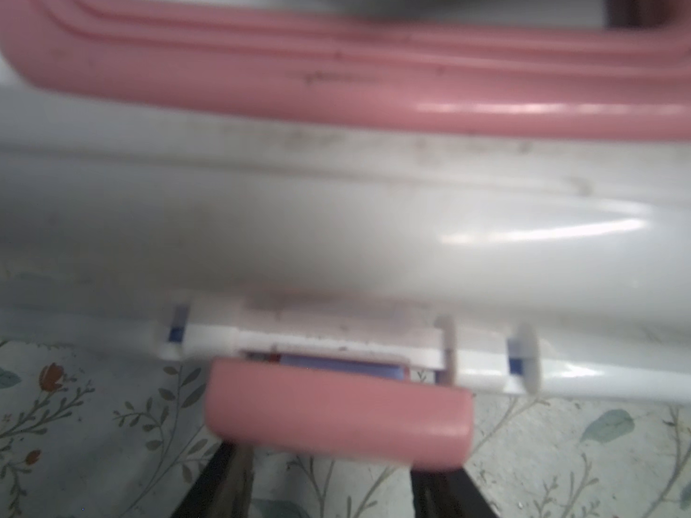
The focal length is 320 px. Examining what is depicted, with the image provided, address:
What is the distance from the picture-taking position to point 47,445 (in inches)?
5.29

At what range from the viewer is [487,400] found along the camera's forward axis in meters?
0.148

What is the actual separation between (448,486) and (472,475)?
95 millimetres

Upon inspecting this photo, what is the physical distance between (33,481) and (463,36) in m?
0.211

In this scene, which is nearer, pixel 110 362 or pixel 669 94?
pixel 669 94

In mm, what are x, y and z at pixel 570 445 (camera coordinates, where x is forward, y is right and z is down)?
(145, 98, 76)

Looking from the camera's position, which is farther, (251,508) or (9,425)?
(9,425)

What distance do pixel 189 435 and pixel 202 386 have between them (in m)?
0.019

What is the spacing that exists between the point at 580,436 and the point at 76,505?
218 mm

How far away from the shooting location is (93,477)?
0.132 metres

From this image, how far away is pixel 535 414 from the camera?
0.148m

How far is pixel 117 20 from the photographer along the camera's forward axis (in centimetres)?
4.9

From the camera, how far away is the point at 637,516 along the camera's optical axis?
5.44 inches

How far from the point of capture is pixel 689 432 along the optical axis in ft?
0.488

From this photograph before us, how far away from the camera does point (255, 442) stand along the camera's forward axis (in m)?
0.060

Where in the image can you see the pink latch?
(337, 412)

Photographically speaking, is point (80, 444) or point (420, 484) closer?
point (420, 484)

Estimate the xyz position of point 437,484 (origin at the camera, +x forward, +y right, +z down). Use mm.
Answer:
(67, 19, 43)
